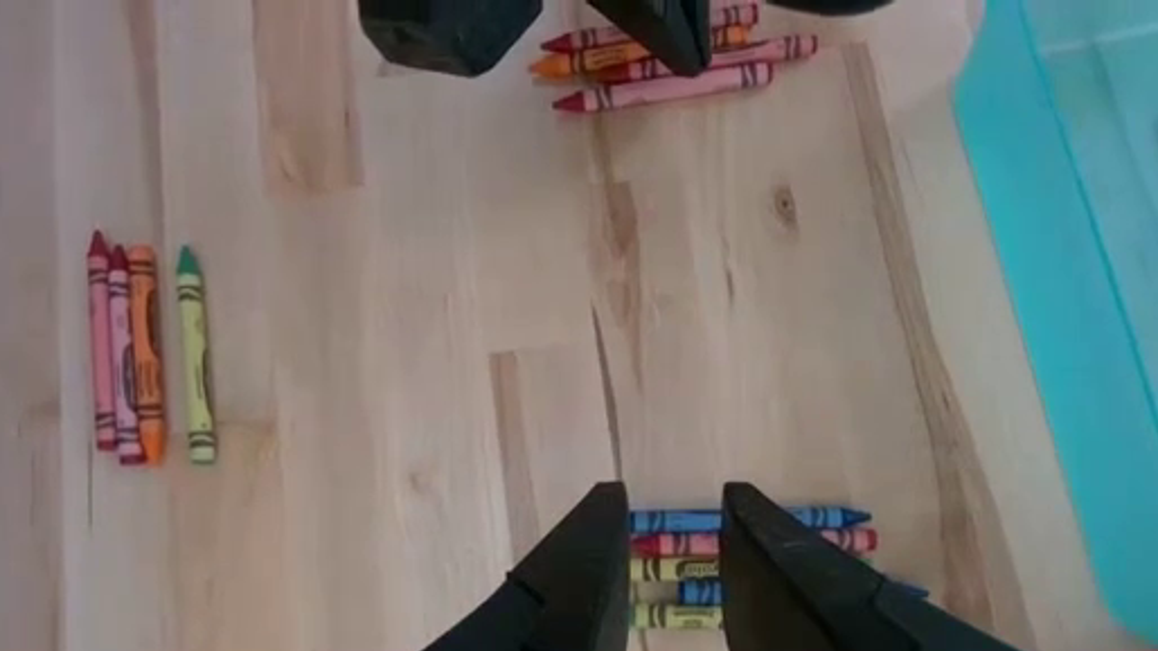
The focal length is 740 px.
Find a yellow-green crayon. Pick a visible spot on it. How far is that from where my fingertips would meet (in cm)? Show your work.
Where the fingertips would meet: at (689, 525), depth: about 10.9 cm
Yellow-green crayon: at (188, 269), depth: about 29.9 cm
Forward = object depth - fingertip depth = 29.9 - 10.9 = 19.0 cm
Right of the fingertips: about -18.7 cm
Down from the fingertips: about -7.2 cm
Total distance = sqrt(forward^2 + right^2 + down^2) = sqrt(19.0^2 + (-18.7)^2 + (-7.2)^2) = 27.6 cm
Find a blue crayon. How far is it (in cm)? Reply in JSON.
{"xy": [674, 516], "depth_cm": 27.5}
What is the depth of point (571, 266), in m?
0.297
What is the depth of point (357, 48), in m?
0.316
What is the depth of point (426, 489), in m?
0.285
